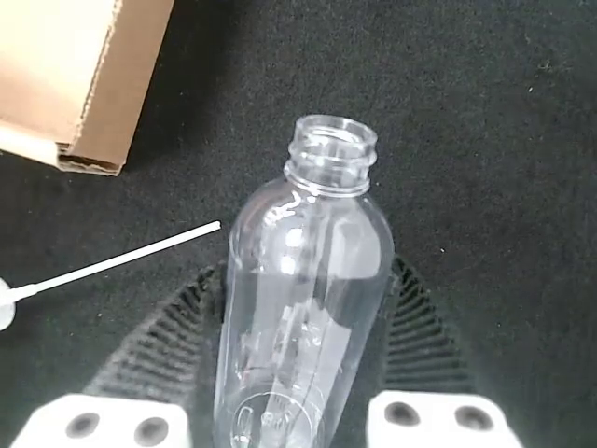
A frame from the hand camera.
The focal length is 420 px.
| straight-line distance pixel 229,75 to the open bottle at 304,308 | 10.8 centimeters |
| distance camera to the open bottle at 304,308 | 12.1 centimeters |
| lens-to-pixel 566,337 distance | 18.8 centimeters |
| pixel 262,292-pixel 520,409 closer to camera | pixel 262,292 |
